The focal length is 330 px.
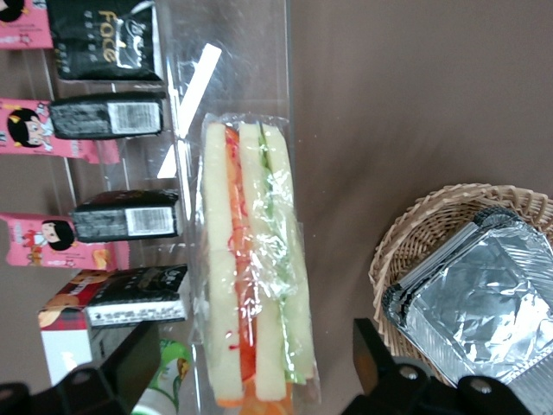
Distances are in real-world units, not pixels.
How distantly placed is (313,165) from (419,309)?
0.20 m

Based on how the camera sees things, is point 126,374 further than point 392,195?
No

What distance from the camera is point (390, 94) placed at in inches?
13.67

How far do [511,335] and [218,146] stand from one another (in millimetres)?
386

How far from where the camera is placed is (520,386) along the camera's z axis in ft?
1.22

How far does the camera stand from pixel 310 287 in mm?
408

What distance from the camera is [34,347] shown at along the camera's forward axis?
1.396 ft

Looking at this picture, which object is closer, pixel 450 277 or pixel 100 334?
pixel 100 334

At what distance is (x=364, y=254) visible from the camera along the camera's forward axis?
396mm

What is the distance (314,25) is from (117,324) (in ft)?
1.06

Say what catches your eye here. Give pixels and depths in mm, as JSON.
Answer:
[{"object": "sandwich", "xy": [252, 267], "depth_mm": 156}]

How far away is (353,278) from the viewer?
1.328 ft

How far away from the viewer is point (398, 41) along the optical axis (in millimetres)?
333

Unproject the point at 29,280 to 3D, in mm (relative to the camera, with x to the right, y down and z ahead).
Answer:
(-304, 88, 400)

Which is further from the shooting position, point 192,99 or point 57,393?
point 192,99

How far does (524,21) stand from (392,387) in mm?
397

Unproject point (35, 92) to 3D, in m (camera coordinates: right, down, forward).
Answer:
(-0.254, -0.119, 0.342)

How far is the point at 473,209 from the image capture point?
370mm
